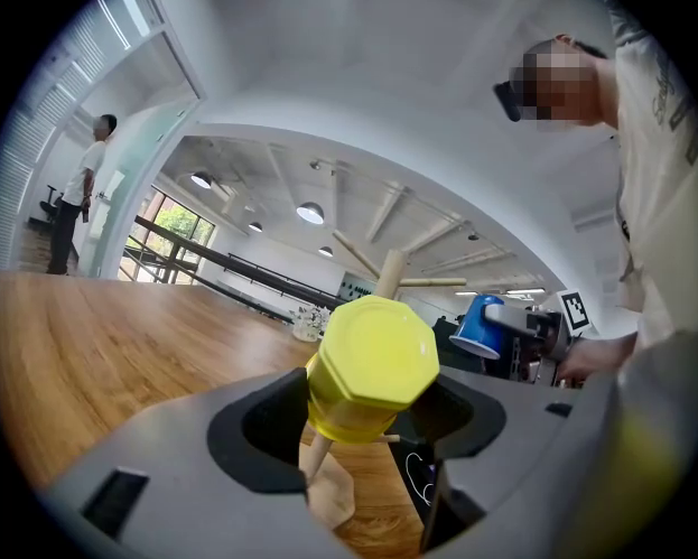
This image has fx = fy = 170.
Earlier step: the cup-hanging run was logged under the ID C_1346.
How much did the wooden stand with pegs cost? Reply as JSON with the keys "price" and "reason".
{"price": null, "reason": "The photo doesn't show what the stand cost."}
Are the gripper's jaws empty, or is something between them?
Something is between them
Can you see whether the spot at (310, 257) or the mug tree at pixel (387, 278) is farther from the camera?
The spot at (310, 257) is the farther one.
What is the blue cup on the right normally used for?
Holding drinks
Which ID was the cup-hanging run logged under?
C_1346
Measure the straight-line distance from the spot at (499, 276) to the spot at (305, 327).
Somewhere around 6.18 m.
